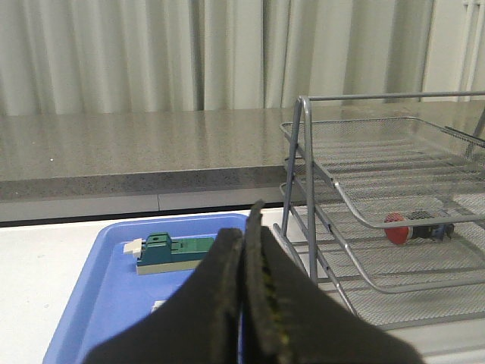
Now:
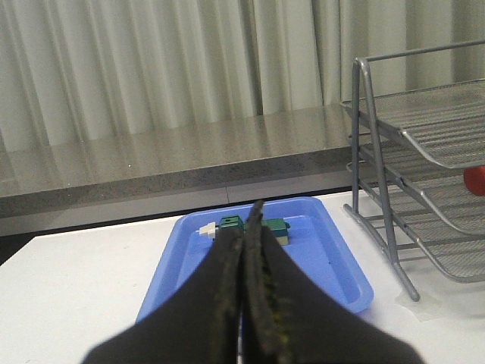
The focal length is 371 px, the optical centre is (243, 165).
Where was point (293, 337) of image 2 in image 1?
on the gripper
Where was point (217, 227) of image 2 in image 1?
[144, 244]
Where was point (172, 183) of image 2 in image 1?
[99, 187]
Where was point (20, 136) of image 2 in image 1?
out of view
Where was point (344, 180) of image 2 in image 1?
[276, 196]
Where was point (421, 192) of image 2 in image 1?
[346, 245]
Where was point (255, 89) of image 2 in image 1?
[198, 82]
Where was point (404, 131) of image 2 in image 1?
[336, 182]
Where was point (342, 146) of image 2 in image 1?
[277, 165]
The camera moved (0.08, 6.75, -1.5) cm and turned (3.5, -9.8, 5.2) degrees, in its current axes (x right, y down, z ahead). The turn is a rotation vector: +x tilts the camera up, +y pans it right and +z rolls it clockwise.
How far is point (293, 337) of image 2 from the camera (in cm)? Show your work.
Same point in image 1: it moves with the camera, so can't triangulate
Estimated depth ≈ 6.2 cm
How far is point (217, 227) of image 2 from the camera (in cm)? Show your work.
Same point in image 1: (144, 244)
Lens distortion: small
Corrected for the turn = (144, 244) rotated by (-3.5, 9.8, -5.2) degrees = (217, 271)
Disparity in y = 271 - 227 = 44 px
Pixels from centre = 271 - 165 = 106 px
Depth = (focal length × move down - pixels from centre × move ahead) / disparity = (371 × 6.75 - 106 × (-1.5)) / 44 = (2504.25 - (-159)) / 44 = 2663.25 / 44 = 60.5 cm
